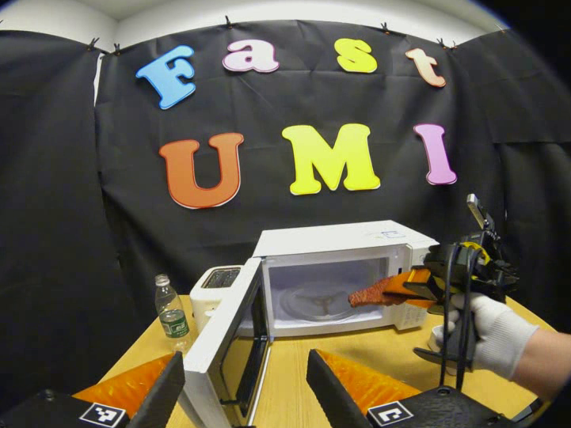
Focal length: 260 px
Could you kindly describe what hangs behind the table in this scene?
A black cloth backdrop with large colourful letters hangs behind the table.
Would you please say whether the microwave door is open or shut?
It is open.
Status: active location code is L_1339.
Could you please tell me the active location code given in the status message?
L_1339
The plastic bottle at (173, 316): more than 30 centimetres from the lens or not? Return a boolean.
True
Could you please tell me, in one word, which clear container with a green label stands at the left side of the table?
Bottle
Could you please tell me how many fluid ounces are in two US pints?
There are 32 US fluid ounces in two US pints.
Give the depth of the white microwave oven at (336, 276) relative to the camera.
69.7 centimetres
